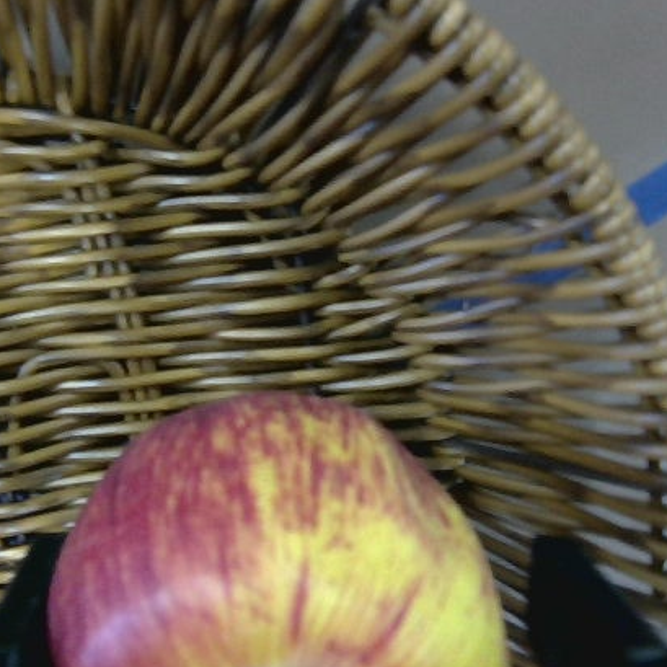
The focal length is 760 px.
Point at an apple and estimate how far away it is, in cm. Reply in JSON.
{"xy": [274, 555], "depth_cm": 10.4}
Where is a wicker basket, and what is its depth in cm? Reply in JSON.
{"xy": [185, 163], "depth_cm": 17.2}
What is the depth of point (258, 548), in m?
0.10
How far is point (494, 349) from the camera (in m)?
0.17
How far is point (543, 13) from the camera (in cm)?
16.3
